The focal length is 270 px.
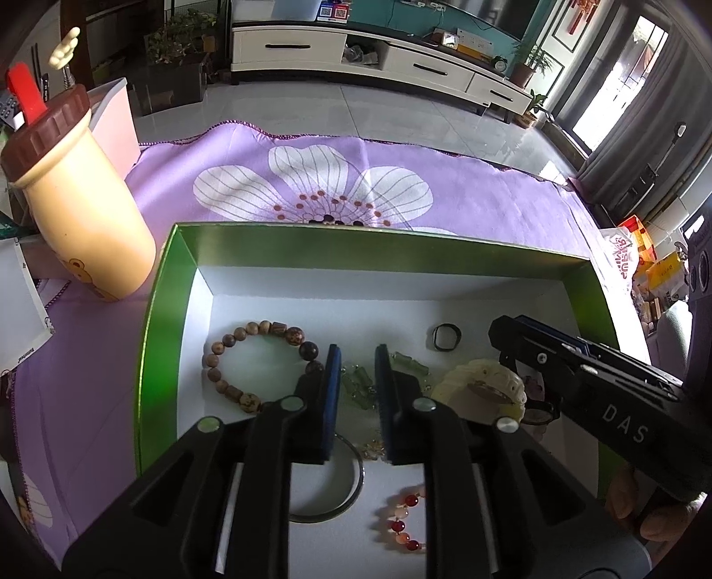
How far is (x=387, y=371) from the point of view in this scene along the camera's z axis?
0.095m

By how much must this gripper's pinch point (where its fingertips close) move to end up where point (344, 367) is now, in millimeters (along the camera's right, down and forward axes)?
(-7, 16, 26)

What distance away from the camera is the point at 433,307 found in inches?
7.45

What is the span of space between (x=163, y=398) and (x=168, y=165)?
224 mm

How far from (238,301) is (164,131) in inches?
50.82

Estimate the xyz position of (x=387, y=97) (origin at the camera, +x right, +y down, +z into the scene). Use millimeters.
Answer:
(186, -1089, 1339)

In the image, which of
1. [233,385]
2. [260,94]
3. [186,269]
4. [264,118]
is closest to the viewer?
[186,269]

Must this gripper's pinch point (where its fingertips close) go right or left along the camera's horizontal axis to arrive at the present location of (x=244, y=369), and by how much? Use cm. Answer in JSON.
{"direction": "left", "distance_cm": 6.5}

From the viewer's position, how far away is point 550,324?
0.197 meters

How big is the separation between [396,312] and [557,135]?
2.857 meters

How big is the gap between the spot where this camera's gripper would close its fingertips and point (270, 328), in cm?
5.6

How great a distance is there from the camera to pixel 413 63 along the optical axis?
1187 mm

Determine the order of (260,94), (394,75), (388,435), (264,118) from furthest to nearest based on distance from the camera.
(394,75) > (260,94) > (264,118) > (388,435)

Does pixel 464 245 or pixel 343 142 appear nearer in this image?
pixel 464 245

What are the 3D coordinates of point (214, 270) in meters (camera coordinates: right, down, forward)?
(-0.076, -0.006, 0.133)

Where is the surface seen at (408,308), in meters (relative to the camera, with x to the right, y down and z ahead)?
(0.036, 0.018, 0.185)

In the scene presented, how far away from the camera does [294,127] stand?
1014mm

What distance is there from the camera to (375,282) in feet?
0.524

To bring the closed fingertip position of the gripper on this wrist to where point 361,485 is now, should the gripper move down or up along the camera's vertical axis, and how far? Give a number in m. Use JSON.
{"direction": "down", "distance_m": 0.080}

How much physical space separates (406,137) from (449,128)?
392 mm

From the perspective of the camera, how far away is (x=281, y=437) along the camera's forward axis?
0.201 feet

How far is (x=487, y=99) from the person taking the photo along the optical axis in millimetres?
1428

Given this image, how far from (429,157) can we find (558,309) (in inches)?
8.62

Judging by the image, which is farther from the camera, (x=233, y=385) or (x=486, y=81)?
(x=486, y=81)

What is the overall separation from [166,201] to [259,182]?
0.087m

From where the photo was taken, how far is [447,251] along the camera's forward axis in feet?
0.451

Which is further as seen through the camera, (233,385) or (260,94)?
(260,94)
